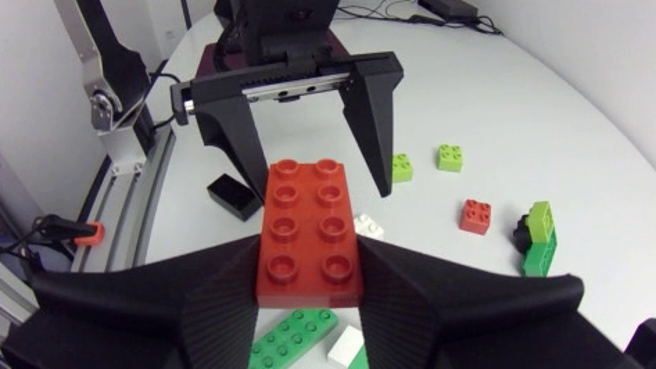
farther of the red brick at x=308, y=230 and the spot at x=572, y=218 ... the spot at x=572, y=218
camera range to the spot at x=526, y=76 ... 60.1 centimeters
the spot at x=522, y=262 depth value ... 29.5 centimeters
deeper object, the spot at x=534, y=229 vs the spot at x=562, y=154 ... the spot at x=562, y=154
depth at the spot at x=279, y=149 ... 44.2 centimeters
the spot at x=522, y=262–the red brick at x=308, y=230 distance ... 30.1 centimeters
